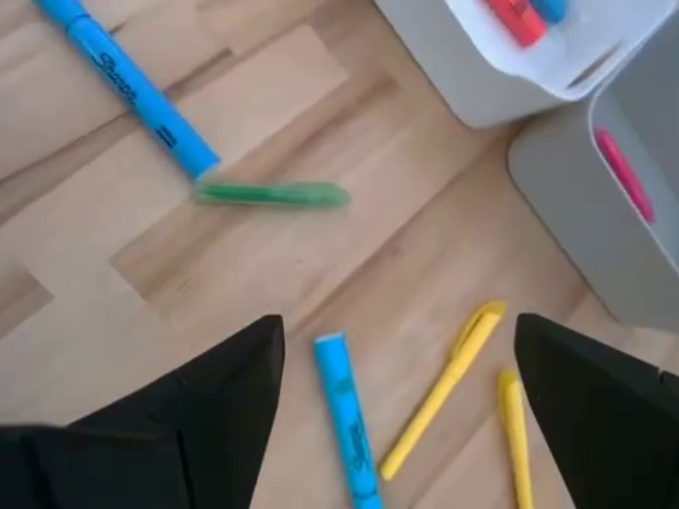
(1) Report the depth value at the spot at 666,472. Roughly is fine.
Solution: ~6 centimeters
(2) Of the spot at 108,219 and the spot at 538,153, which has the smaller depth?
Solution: The spot at 108,219
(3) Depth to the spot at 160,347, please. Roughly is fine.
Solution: ~24 centimeters
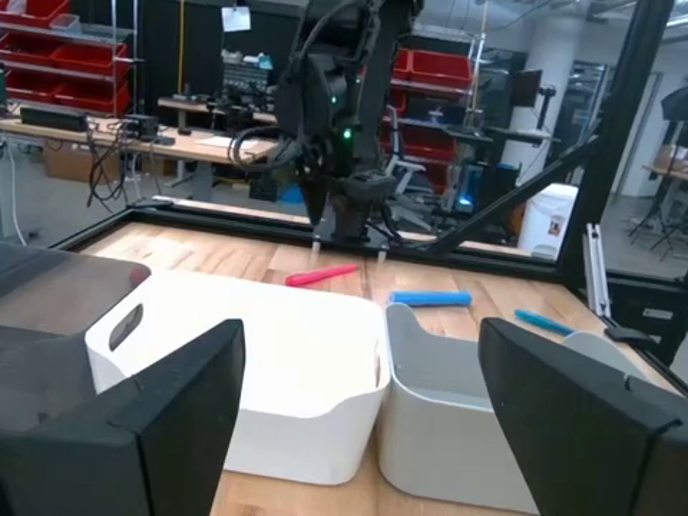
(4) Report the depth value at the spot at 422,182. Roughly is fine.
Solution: ~378 centimeters
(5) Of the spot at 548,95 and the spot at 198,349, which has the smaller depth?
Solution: The spot at 198,349
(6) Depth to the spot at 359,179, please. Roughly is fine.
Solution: ~55 centimeters
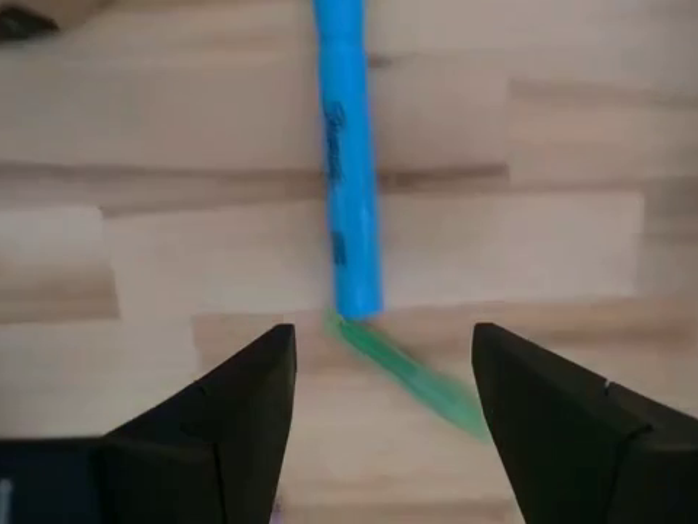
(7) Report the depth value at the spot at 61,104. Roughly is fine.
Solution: ~17 centimeters
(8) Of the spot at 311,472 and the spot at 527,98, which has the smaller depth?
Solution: The spot at 527,98
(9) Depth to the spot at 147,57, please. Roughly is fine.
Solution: ~16 centimeters
